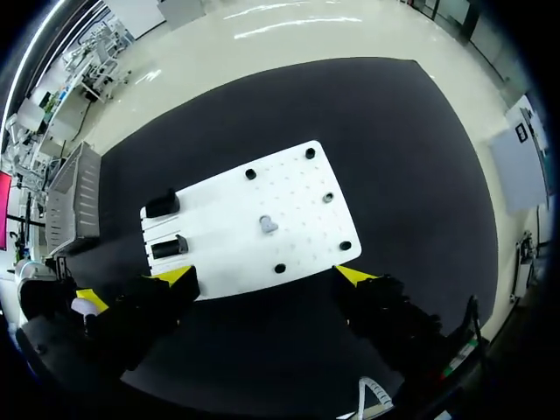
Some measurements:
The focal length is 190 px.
Teleop here, how wide is the board so I can set the jaws? In inches, please. 6.3 inches
Estimate the distance between the camera and the board. In inches, please. 9.0 inches
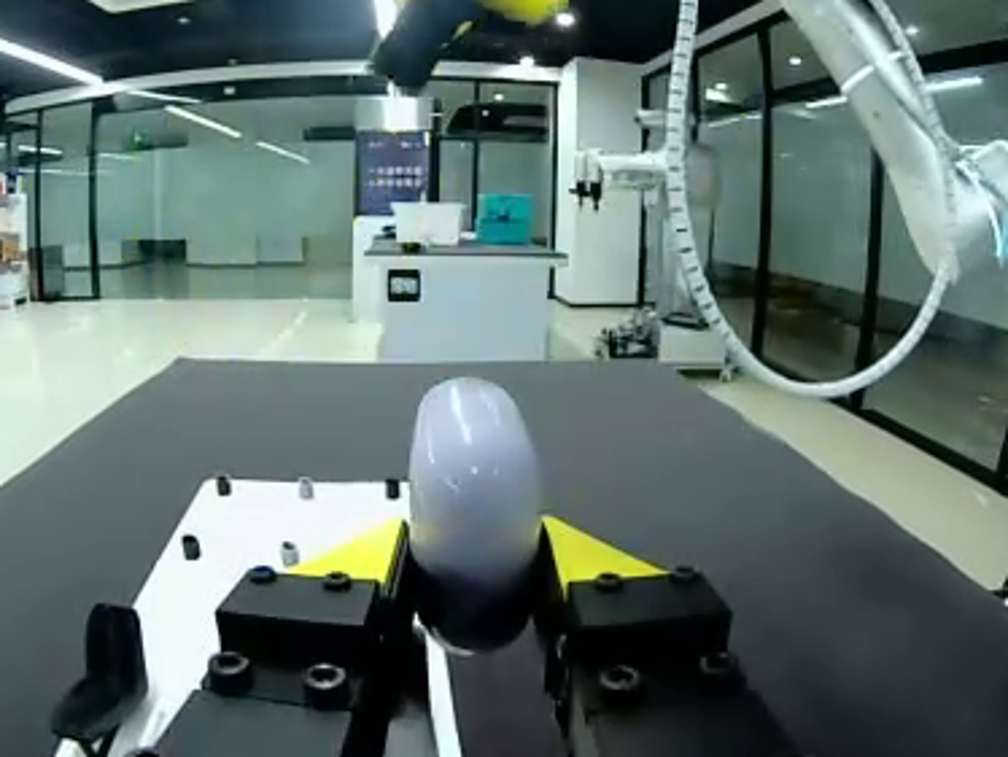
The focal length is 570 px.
Teleop here, how wide is the case so I can set the jaws? In inches, please. 1.0 inches
Estimate the distance between the camera and the case. In inches, please. 3.8 inches
